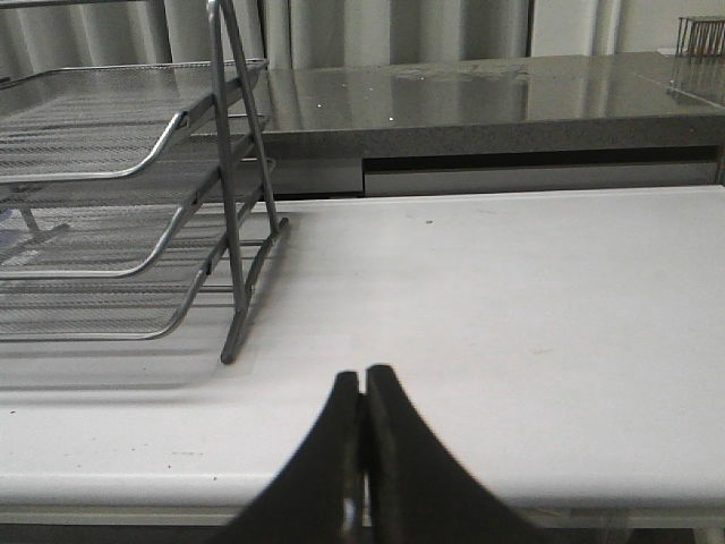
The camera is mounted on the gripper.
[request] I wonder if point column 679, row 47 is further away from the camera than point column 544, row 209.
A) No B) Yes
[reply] B
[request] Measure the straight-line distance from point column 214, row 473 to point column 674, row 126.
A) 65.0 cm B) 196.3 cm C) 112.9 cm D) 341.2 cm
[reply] A
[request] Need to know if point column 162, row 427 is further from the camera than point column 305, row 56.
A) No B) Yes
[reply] A
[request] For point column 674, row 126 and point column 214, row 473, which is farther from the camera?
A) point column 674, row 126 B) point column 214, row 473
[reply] A
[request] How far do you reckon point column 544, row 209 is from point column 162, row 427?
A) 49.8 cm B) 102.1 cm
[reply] A
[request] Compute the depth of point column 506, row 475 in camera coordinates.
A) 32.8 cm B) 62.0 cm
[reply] A
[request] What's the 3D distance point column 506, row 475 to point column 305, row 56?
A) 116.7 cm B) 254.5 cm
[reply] A
